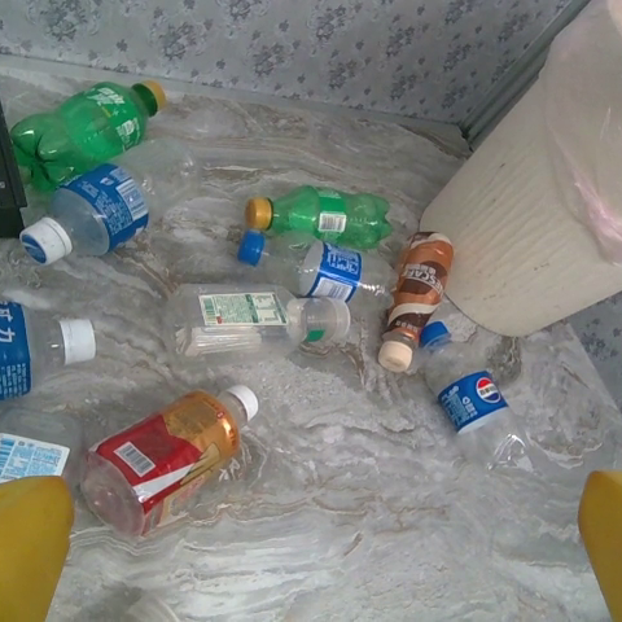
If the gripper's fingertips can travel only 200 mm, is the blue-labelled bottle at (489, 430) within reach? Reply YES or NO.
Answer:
NO.
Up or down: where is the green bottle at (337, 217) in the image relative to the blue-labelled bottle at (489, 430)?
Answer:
up
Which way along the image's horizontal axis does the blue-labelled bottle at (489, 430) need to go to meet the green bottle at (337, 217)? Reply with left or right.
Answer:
left
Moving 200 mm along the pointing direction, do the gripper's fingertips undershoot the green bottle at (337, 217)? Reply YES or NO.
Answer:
YES.
